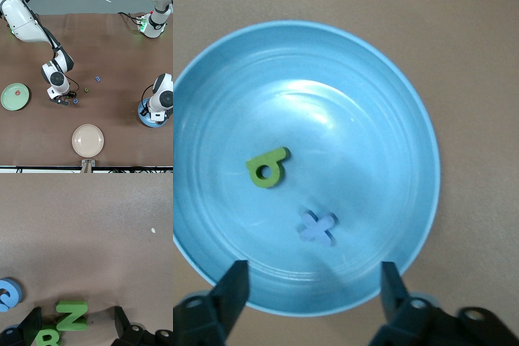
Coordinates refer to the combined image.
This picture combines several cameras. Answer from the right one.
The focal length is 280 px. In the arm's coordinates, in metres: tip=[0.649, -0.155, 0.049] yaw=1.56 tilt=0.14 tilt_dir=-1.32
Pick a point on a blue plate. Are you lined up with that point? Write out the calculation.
Blue plate: at (416, 129)
Spot straight below the gripper: (327, 250)
Offset right in the image ≈ 0.061 m
Offset up in the image ≈ 0.088 m
Image right, in the arm's axes = (cos(yaw), sin(yaw)) = (cos(1.56), sin(1.56)) = (0.011, 1.000)
Image up, in the arm's axes = (-sin(yaw), cos(yaw)) = (-1.000, 0.011)
Move = offset right × image right + offset up × image up = 0.061 × (0.011, 1.000) + 0.088 × (-1.000, 0.011) = (-0.087, 0.062) m
Target = tip + move = (0.649, -0.155) + (-0.087, 0.062) = (0.562, -0.093) m
Distance to move = √((-0.087)² + 0.062²) = 0.107 m
Lined up (within 0.02 m)? 0.107 ≥ 0.02, so no
